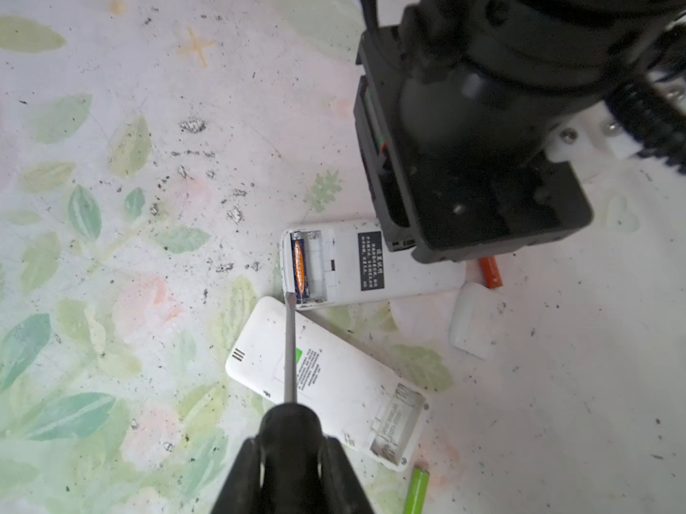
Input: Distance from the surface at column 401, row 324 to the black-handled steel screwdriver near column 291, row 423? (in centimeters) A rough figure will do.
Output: 17cm
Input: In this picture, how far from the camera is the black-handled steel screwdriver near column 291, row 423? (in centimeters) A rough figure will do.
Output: 9cm
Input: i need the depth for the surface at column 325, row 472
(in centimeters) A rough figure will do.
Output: 7cm
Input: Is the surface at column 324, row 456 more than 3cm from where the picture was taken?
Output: yes
